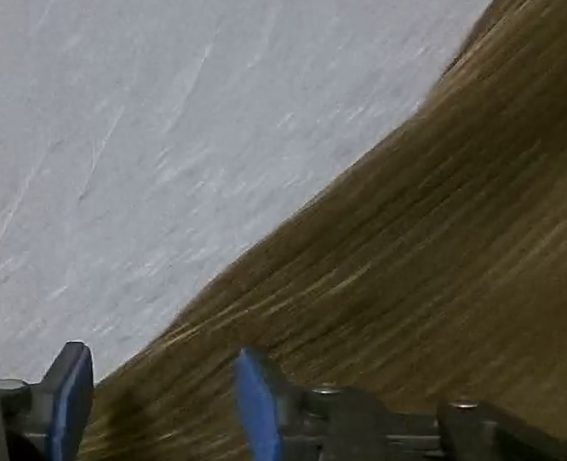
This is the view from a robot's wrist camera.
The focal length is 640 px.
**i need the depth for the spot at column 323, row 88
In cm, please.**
29.7 centimeters.

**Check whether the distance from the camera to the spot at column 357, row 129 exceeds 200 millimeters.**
Yes.

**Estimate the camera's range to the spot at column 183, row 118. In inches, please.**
11.8 inches.

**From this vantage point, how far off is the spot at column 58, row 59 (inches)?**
13.4 inches.

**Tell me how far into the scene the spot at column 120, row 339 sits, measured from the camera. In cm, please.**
24.0 centimeters.

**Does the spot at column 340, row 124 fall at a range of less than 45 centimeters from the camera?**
Yes.

